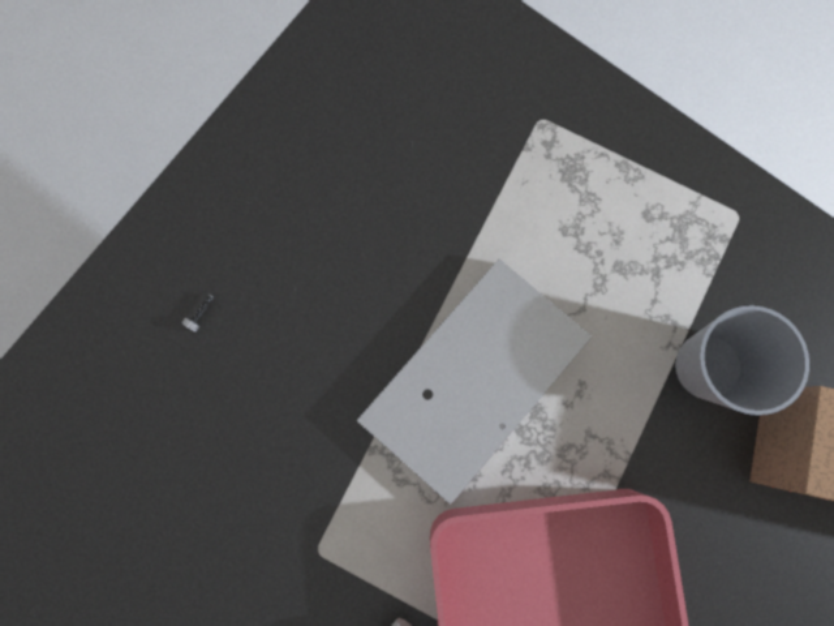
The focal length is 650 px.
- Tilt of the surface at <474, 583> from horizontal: 0 degrees
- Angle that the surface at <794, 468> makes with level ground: 90 degrees
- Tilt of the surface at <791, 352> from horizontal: 81 degrees
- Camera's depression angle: 82 degrees
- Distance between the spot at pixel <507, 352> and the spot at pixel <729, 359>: 20.5 cm
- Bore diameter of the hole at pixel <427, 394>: 1.0 cm
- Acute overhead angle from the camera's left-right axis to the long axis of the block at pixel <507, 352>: 49 degrees
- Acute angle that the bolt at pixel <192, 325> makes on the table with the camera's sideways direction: 57 degrees
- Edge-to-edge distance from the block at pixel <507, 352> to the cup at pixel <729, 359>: 7.9 cm
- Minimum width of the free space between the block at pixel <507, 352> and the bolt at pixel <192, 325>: 16.9 cm
